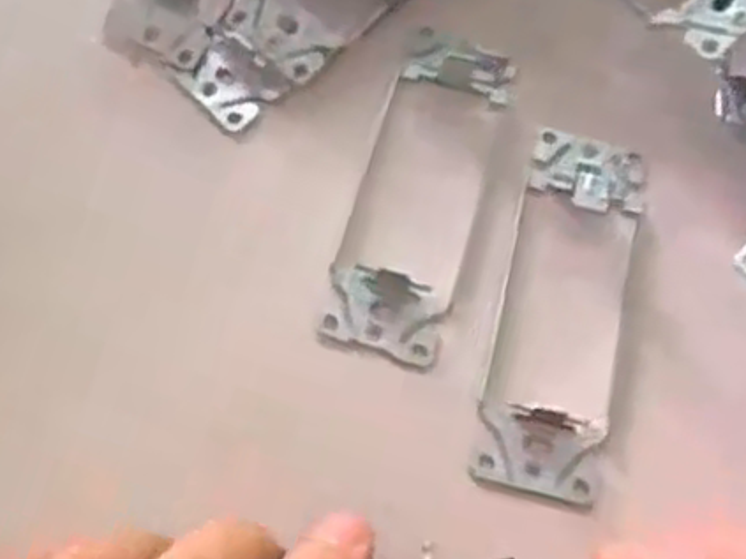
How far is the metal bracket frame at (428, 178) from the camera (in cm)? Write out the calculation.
Endpoints: (459, 40), (373, 350)
True size ~ 9.3 cm
Size in pixels = sqrt((459 - 373)**2 + (350 - 40)**2) = 322 px
Focal length ~ 1140 px
Distance from the camera = focal length * true size / size in pixels = 1140 * 9.3 / 322 = 32.9 cm
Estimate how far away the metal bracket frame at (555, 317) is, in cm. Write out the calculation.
Endpoints: (596, 139), (530, 494)
True size ~ 9.8 cm
Size in pixels = sqrt((596 - 530)**2 + (494 - 139)**2) = 361 px
Distance from the camera = focal length * true size / size in pixels = 1140 * 9.8 / 361 = 30.9 cm
